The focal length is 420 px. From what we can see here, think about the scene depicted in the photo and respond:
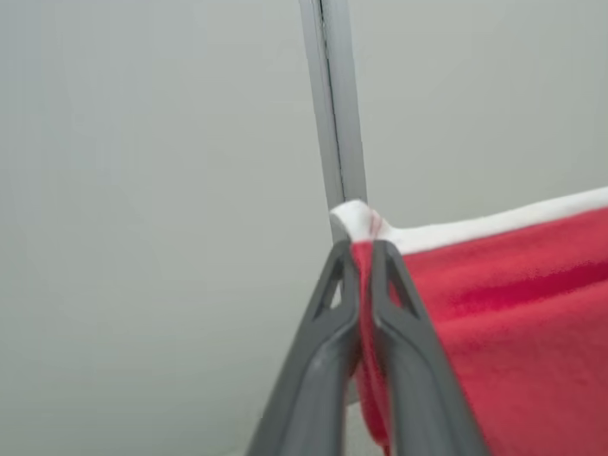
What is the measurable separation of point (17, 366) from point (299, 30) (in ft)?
2.062

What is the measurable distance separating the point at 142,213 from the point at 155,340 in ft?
0.661

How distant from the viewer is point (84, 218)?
627mm

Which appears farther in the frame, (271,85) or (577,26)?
(577,26)

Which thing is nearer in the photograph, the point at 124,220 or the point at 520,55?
the point at 124,220

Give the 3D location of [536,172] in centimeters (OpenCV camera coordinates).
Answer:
(45.9, -11.1, 77.2)

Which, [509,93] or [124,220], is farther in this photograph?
[509,93]

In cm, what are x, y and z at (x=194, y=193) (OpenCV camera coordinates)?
(-15.7, -5.2, 65.3)

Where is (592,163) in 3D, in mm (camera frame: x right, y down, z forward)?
(607, -136, 800)

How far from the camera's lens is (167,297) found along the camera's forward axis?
0.683m

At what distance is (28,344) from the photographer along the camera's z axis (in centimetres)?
65.2

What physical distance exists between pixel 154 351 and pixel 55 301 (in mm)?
154

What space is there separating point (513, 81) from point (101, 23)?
64.8 cm

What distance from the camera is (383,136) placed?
0.685 m

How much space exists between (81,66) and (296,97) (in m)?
0.280

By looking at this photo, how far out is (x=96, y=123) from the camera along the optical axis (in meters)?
0.600

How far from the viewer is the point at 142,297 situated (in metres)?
0.673

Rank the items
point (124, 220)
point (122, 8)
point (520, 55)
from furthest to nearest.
point (520, 55)
point (124, 220)
point (122, 8)

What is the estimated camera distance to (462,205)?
2.471ft

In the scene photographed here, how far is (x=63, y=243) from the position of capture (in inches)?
24.78

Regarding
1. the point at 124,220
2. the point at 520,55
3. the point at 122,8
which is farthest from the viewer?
the point at 520,55

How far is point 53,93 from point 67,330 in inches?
12.93

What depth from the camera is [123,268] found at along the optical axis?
2.156 ft
